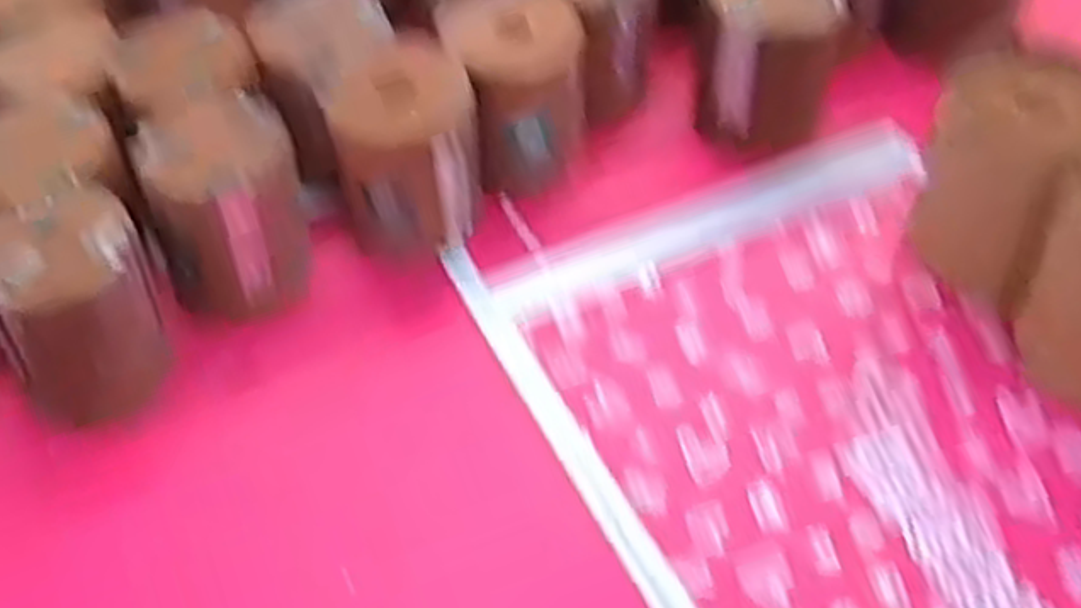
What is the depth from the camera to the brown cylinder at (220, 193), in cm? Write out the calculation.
Opposite edges: (194, 99), (262, 318)
True span across the view ≈ 12.6 cm
Span in pixels = √((262 - 194)² + (318 - 99)²) = 229 px
Focal length ≈ 1200 px
Depth = focal length × true span / span in pixels = 1200 × 12.6 / 229 = 66.0 cm
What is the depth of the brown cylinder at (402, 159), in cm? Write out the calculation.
Opposite edges: (400, 34), (400, 258)
True span across the view ≈ 12.7 cm
Span in pixels = 258 - 34 = 224 px
Depth = focal length × true span / span in pixels = 1200 × 12.7 / 224 = 68.0 cm
